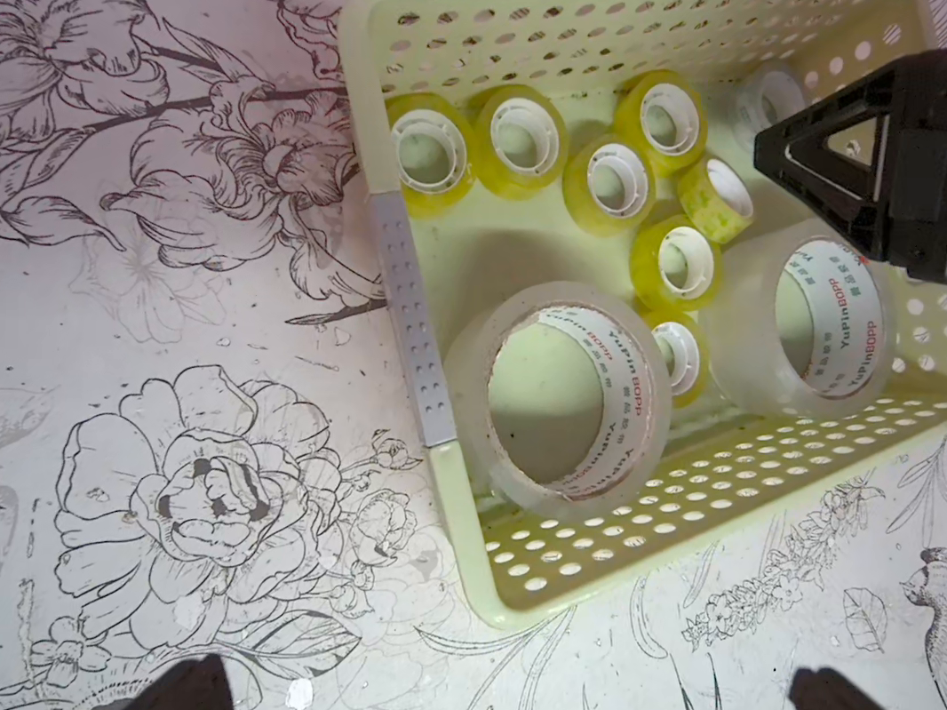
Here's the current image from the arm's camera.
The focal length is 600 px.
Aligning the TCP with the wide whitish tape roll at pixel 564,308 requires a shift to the right.
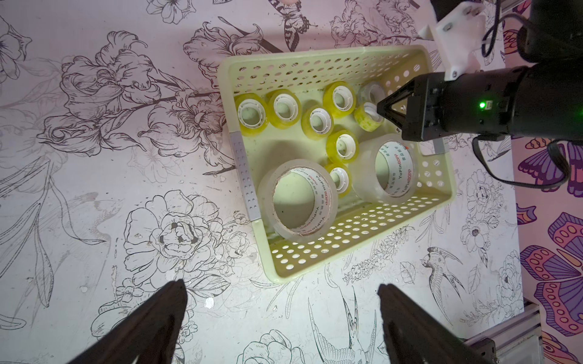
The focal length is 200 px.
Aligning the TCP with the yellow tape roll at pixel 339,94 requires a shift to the right.
